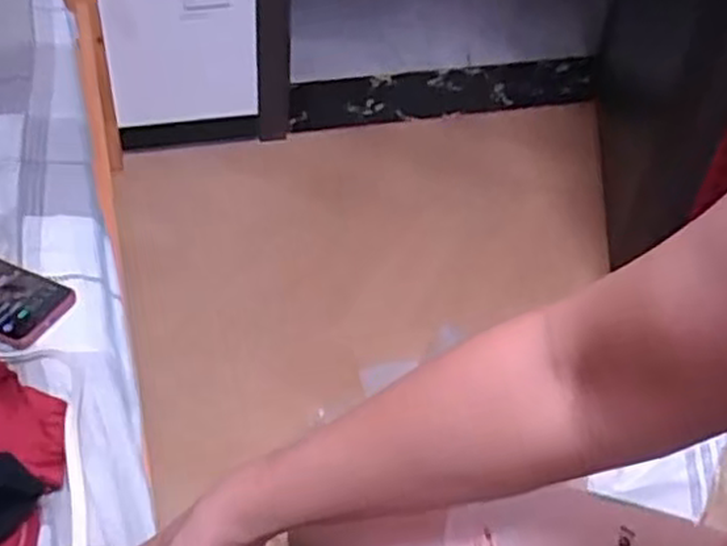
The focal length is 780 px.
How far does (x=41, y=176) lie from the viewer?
88.3 cm

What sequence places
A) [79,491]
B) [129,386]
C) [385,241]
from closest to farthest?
1. [79,491]
2. [129,386]
3. [385,241]

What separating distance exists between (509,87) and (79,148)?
1329 mm

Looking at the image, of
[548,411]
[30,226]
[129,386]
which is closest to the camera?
[548,411]

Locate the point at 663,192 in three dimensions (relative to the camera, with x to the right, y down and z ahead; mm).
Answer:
(466, -125, 1227)

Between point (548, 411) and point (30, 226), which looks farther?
point (30, 226)

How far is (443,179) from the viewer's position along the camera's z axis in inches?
65.69

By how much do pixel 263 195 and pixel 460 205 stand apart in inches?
15.77

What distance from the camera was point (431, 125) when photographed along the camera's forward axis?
184.0 centimetres

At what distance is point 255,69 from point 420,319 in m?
0.842

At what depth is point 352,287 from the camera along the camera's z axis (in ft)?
4.592

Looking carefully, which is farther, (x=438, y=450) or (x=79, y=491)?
(x=79, y=491)

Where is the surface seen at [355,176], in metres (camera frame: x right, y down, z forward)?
(-0.016, -0.199, 1.621)

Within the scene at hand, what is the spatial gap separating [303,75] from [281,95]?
9.4cm

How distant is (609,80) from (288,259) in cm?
105.5

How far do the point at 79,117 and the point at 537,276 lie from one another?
87.1 cm

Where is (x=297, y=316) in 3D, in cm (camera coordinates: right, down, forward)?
(-11.0, 7.2, 131.1)

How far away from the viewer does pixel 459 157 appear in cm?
174.6

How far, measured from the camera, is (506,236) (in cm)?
154.3

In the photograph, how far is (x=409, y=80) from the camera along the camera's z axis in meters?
2.073

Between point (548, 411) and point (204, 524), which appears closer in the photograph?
point (548, 411)

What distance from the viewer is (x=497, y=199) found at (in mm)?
1628

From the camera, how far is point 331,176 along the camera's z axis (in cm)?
160.2
